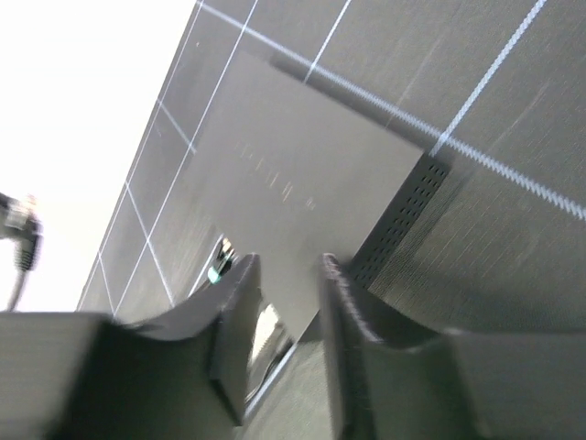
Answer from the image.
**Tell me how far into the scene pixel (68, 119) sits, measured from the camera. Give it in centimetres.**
40.4 centimetres

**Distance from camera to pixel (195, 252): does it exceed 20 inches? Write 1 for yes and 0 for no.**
0

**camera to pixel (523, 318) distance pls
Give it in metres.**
0.121 metres

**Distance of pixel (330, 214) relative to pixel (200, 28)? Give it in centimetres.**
28.4 centimetres

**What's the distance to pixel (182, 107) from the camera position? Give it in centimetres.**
34.5 centimetres

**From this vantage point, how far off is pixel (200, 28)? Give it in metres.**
0.345 metres

